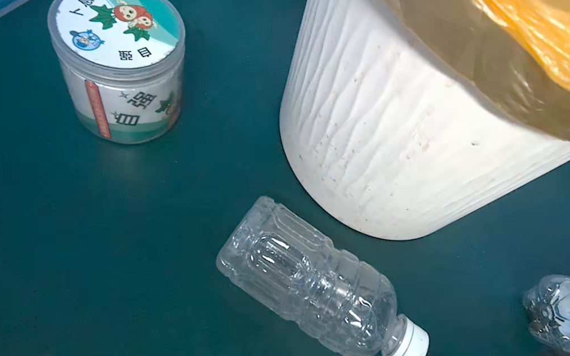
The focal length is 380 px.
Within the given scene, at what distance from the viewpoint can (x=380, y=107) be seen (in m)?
0.22

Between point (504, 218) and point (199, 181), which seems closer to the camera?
point (199, 181)

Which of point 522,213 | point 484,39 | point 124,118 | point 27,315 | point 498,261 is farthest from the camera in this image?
point 522,213

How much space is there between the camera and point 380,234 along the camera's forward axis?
1.093 feet

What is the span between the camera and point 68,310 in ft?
0.89

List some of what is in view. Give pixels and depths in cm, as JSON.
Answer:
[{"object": "white cap", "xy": [410, 346], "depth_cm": 26.7}]

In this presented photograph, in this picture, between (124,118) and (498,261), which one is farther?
(498,261)

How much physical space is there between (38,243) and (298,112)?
0.20 meters

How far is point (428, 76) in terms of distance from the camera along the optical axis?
180mm

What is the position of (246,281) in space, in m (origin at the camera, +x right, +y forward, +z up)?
(-0.023, 0.264, -0.064)

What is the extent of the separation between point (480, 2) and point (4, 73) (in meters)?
0.35

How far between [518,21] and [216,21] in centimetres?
32.8

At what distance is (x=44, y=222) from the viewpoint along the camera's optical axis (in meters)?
0.29

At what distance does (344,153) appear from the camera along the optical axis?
26.8cm

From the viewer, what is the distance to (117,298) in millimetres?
280

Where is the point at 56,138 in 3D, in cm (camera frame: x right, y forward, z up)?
(-17.0, 31.5, 3.0)

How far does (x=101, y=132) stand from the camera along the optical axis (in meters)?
0.32

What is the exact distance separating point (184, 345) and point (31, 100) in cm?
21.2
